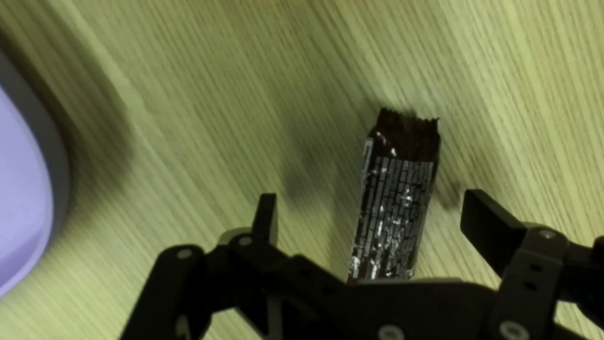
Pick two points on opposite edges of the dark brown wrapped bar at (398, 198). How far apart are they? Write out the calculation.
True size ~ 2.9 cm
Endpoints: (362, 194), (429, 202)
Size in pixels = sqrt((429 - 362)**2 + (202 - 194)**2) = 67 px
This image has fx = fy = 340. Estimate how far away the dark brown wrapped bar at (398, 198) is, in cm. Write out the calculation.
Depth = focal length * true size / size in pixels = 340 * 2.9 / 67 = 14.7 cm
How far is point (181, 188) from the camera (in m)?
0.172
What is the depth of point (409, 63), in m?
0.152
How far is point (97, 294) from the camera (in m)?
0.193
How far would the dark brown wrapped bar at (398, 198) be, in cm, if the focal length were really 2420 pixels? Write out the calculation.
Depth = focal length * true size / size in pixels = 2420 * 2.9 / 67 = 104.7 cm
